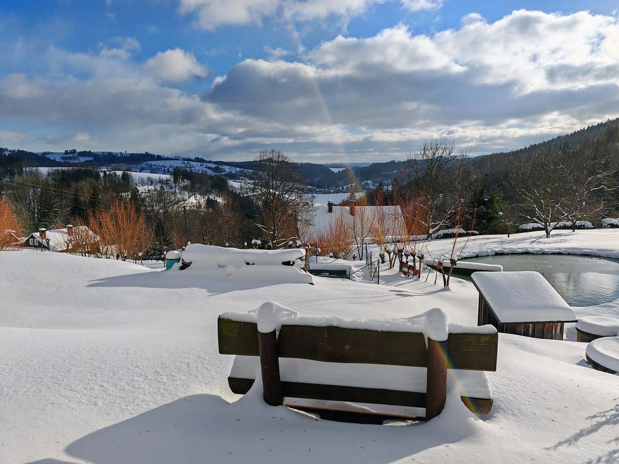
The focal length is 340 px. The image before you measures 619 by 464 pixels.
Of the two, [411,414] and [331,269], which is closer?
[411,414]

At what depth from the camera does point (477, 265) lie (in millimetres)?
17047

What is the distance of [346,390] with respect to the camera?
2.15m

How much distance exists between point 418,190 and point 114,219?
24.1 m

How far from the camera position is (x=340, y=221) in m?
23.2

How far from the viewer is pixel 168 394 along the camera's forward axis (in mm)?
2627

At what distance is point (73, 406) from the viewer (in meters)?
2.44

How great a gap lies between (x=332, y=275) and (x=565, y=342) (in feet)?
33.9

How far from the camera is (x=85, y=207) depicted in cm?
4266

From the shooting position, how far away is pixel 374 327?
6.69 feet

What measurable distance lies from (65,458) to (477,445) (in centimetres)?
227

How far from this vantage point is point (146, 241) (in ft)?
82.3

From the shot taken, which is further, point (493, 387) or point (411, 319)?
point (493, 387)

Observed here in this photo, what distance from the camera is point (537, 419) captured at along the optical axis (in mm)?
2297

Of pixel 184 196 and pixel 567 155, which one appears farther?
pixel 184 196

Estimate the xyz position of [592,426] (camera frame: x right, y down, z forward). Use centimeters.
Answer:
(182, 125, 221)

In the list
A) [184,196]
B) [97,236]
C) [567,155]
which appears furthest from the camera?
[184,196]

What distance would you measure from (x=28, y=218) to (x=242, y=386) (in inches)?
2029

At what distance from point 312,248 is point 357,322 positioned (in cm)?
2107

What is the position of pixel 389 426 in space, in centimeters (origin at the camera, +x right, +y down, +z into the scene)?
(50, 121, 215)

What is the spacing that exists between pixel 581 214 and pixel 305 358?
3729 centimetres

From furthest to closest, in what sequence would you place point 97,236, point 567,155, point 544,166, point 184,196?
1. point 184,196
2. point 567,155
3. point 544,166
4. point 97,236

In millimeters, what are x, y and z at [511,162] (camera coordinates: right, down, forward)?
(34857, -12035, 59375)
